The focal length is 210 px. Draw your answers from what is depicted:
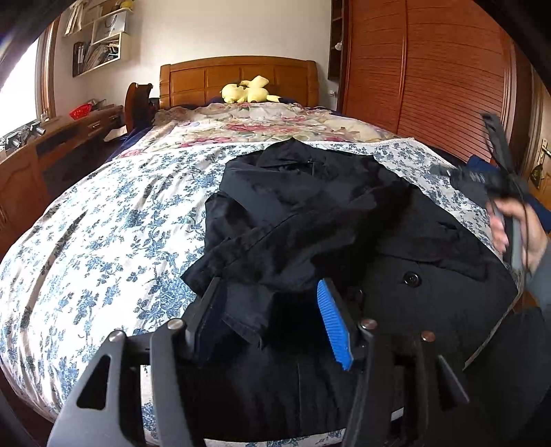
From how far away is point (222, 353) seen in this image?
0.457 ft

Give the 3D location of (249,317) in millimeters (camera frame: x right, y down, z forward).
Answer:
(-19, 70, 155)

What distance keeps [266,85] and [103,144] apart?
56.15 inches

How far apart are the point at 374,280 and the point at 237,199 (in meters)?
0.241

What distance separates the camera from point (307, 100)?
171.5cm

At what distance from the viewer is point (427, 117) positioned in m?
0.769

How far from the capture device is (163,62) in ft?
4.122

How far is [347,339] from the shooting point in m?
0.069

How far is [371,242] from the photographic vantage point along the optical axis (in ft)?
0.825

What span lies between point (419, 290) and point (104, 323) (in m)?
0.355

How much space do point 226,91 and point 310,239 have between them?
165.5 cm

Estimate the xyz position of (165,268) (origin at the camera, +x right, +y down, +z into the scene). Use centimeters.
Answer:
(-13.7, 5.0, 24.0)

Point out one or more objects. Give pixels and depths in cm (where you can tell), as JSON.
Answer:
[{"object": "wooden desk", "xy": [69, 134]}, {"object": "dark button", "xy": [412, 279], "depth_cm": 21.2}, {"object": "bed", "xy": [103, 241], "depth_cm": 27.4}, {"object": "wooden headboard", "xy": [207, 79], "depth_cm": 142.1}, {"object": "yellow plush toy", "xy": [250, 90], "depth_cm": 144.1}, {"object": "sleeve", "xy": [241, 309], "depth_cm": 16.2}]

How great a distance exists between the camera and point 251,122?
110.5 cm

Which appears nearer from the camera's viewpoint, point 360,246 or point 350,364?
point 350,364

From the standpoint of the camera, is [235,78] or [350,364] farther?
[235,78]

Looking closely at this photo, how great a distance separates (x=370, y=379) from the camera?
47 millimetres

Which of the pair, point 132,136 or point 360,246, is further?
point 132,136
